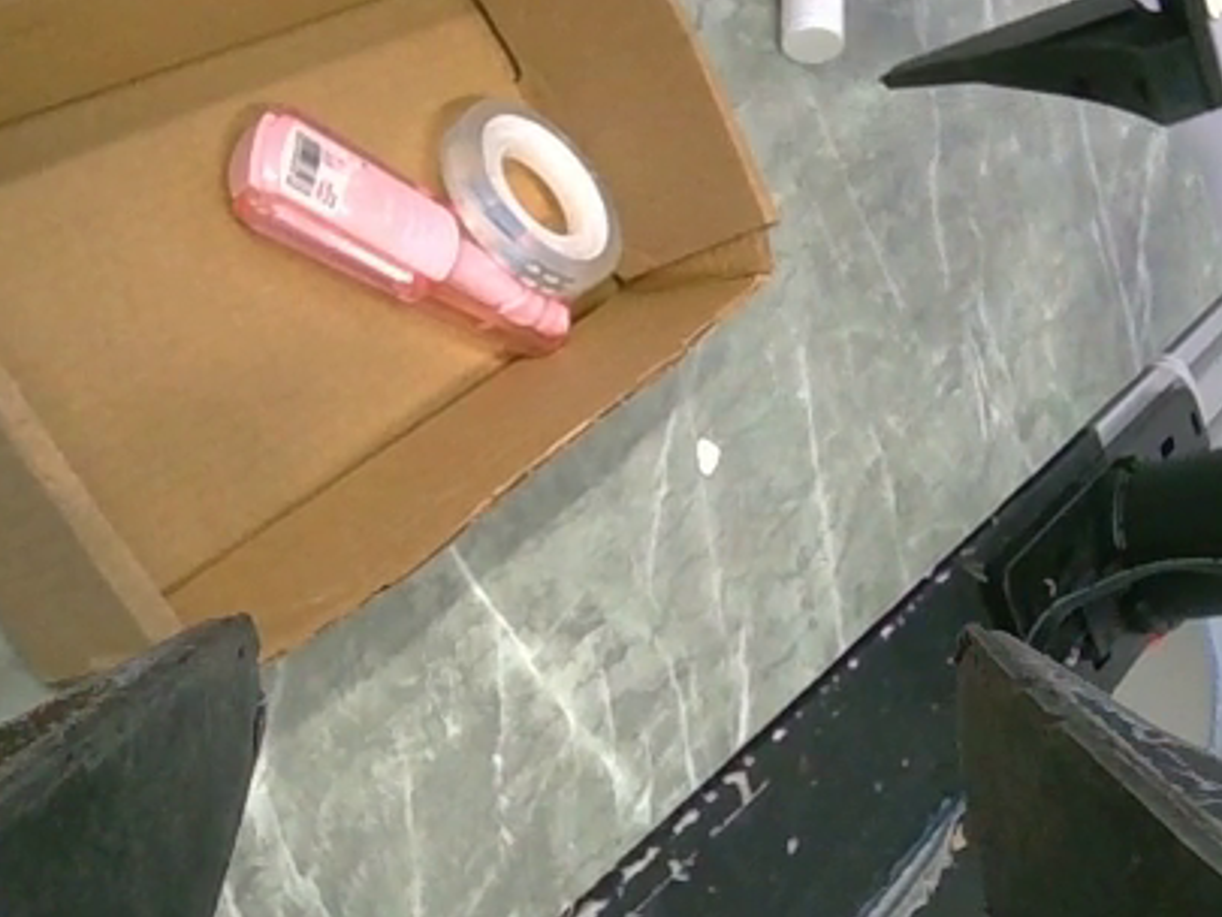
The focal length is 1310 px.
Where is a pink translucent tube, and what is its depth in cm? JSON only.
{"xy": [327, 203], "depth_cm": 26.4}
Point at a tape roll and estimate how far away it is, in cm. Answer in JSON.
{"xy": [568, 254], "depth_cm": 30.2}
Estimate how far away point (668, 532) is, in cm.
34.2
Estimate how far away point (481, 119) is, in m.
0.30
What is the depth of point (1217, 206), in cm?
71.6
